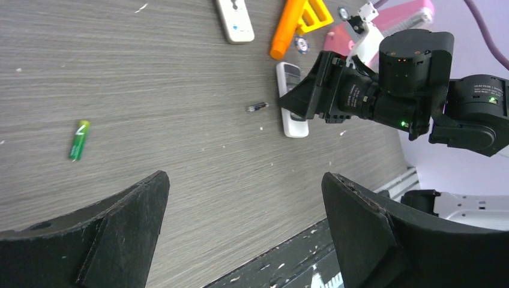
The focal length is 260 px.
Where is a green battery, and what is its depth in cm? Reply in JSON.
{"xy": [83, 126], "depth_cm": 27.2}
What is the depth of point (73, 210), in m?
0.262
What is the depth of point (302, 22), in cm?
52.0
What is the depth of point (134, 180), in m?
0.302
